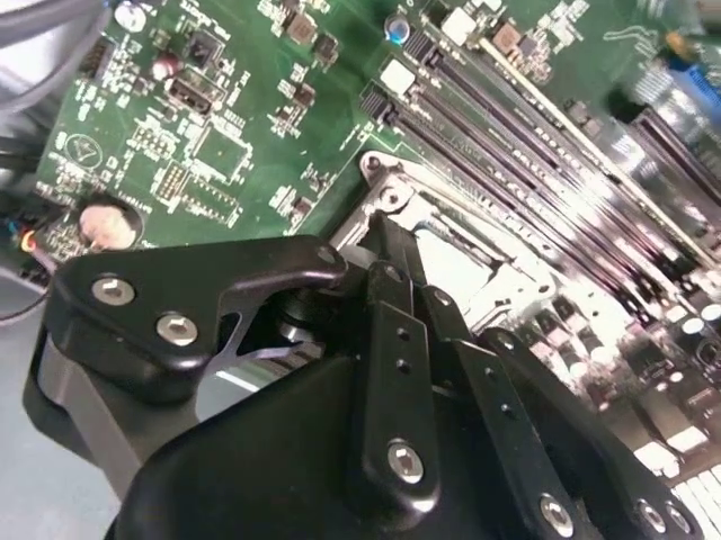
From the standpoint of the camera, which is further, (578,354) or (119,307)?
(578,354)

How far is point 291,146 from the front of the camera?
16.0 cm

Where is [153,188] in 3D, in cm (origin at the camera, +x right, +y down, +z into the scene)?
(-7.7, -3.0, 16.7)

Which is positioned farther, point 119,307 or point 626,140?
point 626,140

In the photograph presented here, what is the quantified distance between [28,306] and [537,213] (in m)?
0.197

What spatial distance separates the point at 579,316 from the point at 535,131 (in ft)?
0.293

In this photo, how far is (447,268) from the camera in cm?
18.0

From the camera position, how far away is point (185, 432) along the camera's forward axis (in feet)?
0.204

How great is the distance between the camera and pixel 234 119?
0.506 ft

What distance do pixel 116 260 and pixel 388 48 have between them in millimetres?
108

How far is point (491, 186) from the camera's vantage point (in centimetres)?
16.6

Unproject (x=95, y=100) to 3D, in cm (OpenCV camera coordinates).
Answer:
(-8.9, -5.7, 15.0)

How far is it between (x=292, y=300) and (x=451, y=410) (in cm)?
4.4

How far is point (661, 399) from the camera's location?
224 mm

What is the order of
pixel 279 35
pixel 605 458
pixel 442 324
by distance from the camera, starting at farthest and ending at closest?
pixel 279 35, pixel 442 324, pixel 605 458

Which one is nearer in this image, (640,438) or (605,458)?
(605,458)

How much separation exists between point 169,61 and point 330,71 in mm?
50

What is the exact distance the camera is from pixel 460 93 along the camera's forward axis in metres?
0.148

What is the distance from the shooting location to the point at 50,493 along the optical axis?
0.260m

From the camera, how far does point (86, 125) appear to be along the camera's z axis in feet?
0.505

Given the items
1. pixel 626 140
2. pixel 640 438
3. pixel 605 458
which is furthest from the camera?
pixel 640 438

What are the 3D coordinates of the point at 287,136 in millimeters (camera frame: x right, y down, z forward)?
(-25, -46, 158)

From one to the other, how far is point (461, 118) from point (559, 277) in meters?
0.086
